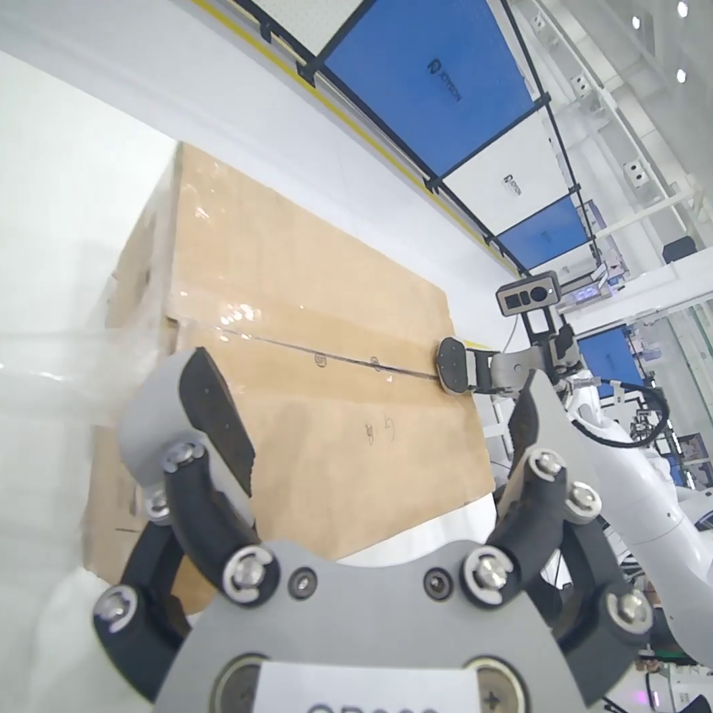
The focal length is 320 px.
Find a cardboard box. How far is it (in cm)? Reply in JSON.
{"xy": [299, 312], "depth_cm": 20.9}
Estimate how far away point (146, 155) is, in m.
0.33
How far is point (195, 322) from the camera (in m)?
0.15
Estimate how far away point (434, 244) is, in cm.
265.4
